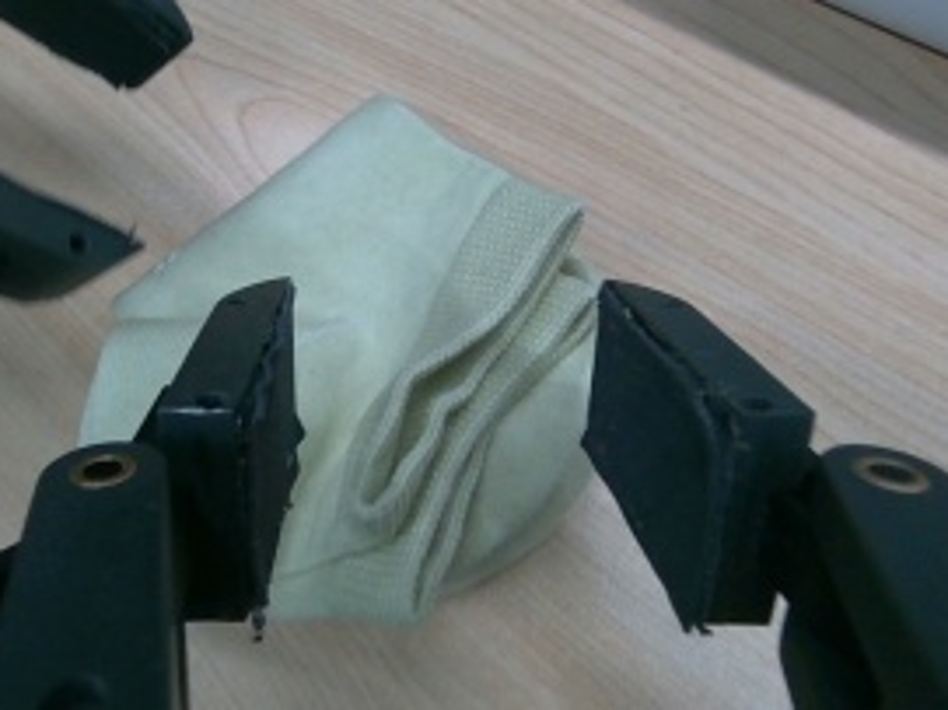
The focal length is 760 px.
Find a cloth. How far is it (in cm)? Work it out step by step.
Position in the image: (421, 243)
Edge pixels: (220, 221), (549, 525)
Span in pixels = √((549 − 220)² + (525 − 221)²) = 448 px
True span ≈ 8.9 cm
Distance from the camera = focal length × true span ÷ span in pixels = 760 × 8.9 ÷ 448 = 15.1 cm
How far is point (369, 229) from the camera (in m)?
0.151
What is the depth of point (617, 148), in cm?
17.6
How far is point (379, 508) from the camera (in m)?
0.119
